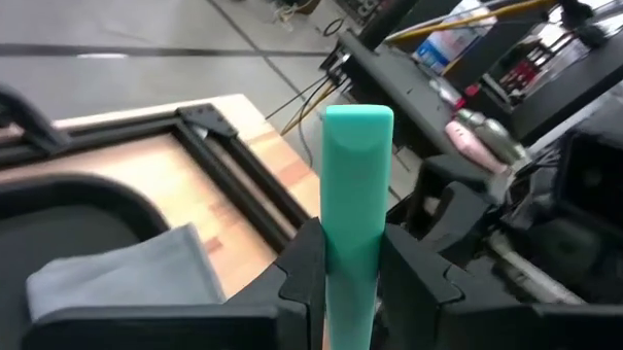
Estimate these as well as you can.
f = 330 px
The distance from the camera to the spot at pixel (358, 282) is 11 centimetres.
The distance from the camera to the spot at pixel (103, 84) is 156 centimetres.
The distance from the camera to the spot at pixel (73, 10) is 177 centimetres.
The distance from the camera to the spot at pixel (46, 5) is 168 centimetres.
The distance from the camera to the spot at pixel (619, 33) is 59 centimetres.
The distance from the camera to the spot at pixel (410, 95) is 65 centimetres.
